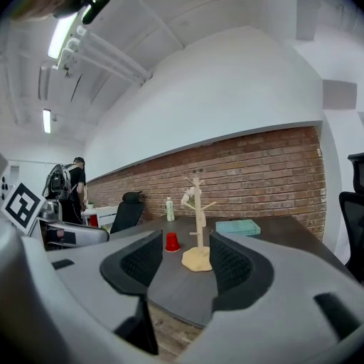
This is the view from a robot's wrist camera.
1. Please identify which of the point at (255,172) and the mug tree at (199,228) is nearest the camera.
the mug tree at (199,228)
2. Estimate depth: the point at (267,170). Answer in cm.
about 69.3 cm
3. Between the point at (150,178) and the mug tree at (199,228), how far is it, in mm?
about 1109 mm
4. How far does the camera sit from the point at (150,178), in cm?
about 136.6 cm
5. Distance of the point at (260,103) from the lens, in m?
about 0.577 m
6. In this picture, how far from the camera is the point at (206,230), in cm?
about 67.7 cm
